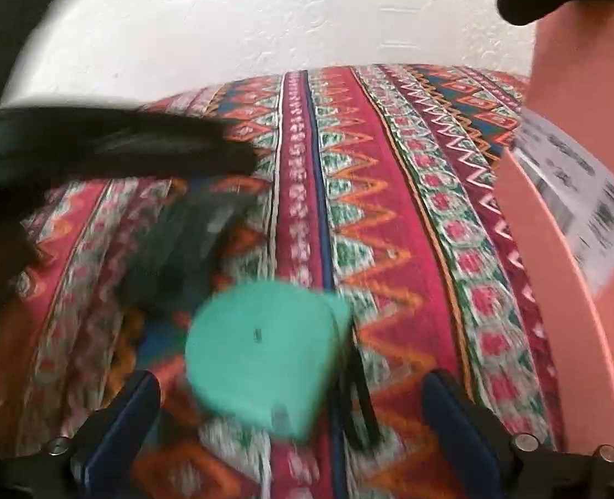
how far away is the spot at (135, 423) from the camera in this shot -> Approx. 84 mm
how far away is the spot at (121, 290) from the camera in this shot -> Approx. 199 mm
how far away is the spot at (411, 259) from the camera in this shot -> Approx. 191 mm
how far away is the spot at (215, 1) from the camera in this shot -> Approx. 457 mm
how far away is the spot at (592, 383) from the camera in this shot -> Approx. 107 mm
